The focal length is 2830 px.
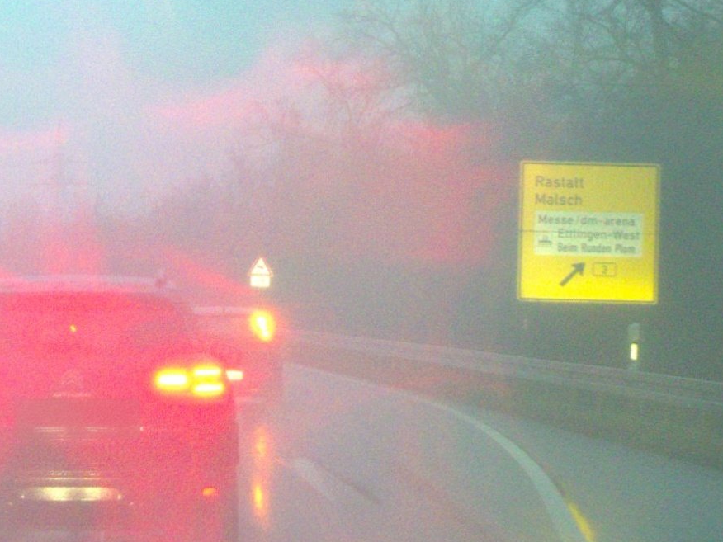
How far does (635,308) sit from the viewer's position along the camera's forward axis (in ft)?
149

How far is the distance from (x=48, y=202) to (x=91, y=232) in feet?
1.06

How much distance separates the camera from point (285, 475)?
14.2 meters

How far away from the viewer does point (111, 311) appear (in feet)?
46.1

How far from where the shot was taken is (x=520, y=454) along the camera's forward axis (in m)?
45.4

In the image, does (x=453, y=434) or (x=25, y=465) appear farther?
(x=453, y=434)

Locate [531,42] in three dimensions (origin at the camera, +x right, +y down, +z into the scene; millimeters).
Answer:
(2690, -3612, 45422)

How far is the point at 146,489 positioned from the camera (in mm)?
14054

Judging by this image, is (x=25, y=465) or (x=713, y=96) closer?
(x=25, y=465)

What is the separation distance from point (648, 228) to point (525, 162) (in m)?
2.22

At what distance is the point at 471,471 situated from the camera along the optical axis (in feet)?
149

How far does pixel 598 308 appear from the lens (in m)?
45.4

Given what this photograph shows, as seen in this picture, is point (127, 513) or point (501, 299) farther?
point (501, 299)

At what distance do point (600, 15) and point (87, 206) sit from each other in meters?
31.9

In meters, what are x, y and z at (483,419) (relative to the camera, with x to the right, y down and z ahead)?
(1.95, 2.36, 45.46)

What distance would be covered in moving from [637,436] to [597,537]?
5.64 feet

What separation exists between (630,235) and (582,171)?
50.5 inches

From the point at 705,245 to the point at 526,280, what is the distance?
2.87 metres

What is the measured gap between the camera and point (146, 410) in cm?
1406

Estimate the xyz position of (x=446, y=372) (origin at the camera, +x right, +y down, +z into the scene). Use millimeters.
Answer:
(1363, 1612, 45374)

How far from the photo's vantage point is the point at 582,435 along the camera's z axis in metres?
45.4
